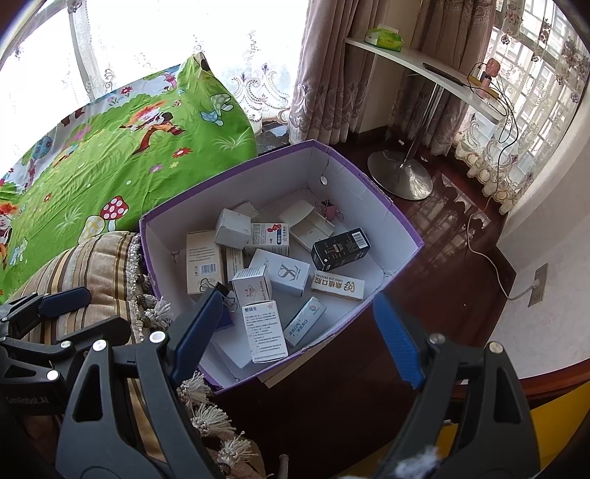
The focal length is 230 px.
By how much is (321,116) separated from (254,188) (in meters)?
0.830

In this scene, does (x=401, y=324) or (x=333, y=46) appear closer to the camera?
(x=401, y=324)

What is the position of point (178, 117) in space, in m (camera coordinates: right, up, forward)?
(-0.270, 0.250, 0.414)

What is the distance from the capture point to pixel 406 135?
54.45 inches

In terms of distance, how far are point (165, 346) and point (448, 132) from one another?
162.2 cm

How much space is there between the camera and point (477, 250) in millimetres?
986

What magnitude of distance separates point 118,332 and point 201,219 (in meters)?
0.250

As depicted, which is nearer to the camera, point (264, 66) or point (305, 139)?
point (264, 66)

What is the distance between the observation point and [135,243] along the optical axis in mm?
234

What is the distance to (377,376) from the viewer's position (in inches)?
26.00

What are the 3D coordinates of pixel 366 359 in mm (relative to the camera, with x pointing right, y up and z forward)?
(245, -474, 697)

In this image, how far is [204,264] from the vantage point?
291 millimetres

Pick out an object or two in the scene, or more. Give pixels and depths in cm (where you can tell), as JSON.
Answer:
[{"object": "cable", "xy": [486, 258]}, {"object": "white side table", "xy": [424, 63], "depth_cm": 57.6}, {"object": "black carton", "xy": [340, 249], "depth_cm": 33.3}, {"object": "pink binder clip", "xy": [329, 209], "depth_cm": 38.6}]

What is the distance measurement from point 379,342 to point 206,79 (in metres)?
0.961

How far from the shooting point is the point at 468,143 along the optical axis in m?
1.104

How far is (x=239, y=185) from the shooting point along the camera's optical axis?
0.336 m

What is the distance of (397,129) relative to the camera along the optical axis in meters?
1.423
